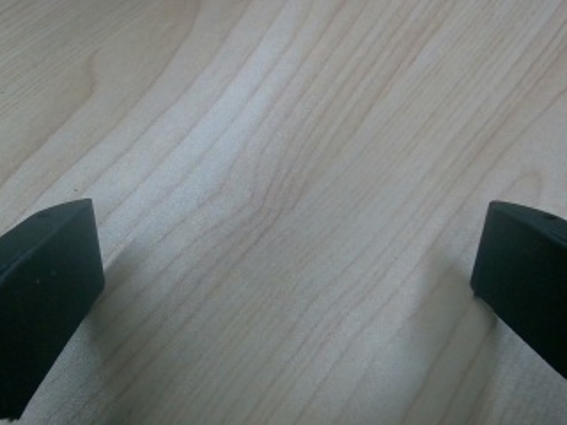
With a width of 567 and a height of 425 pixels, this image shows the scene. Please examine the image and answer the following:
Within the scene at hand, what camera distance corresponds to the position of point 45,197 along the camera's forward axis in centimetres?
13.5

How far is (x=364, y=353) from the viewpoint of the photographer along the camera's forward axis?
0.421ft

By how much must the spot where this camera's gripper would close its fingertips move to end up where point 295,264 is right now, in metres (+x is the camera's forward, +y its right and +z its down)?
(0.024, 0.002, 0.016)

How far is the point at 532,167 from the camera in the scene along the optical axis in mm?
161

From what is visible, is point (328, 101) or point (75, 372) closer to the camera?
point (75, 372)

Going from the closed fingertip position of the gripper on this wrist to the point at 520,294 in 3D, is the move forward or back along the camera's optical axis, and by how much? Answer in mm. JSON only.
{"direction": "back", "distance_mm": 20}

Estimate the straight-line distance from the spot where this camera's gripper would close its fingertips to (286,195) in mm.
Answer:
34

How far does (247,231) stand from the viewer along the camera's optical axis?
0.455ft

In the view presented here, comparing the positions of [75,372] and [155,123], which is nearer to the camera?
[75,372]

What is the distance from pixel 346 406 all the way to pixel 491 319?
0.193 ft

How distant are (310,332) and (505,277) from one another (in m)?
0.060

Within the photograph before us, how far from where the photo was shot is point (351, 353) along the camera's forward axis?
5.03 inches

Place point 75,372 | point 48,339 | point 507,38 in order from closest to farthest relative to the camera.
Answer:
point 48,339
point 75,372
point 507,38

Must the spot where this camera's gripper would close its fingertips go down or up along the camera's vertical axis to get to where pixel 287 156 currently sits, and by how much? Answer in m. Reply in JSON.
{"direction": "up", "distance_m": 0.024}

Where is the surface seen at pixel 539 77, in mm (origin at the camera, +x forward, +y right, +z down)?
(178, 113, -60)

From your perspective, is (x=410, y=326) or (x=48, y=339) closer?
(x=48, y=339)

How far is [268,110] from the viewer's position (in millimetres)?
157

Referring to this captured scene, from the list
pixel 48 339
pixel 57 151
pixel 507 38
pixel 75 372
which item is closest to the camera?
pixel 48 339

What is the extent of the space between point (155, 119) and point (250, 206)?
0.174ft

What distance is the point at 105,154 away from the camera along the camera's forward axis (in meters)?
0.143

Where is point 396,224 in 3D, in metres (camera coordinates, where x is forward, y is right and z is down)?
(0.146, 0.041, 0.004)

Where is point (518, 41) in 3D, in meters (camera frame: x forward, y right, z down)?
(0.184, 0.108, -0.079)

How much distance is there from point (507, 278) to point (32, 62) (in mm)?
186

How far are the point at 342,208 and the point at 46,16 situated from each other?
15.3 cm

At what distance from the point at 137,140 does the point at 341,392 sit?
0.116m

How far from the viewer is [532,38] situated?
18.6 centimetres

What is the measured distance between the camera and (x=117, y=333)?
122 millimetres
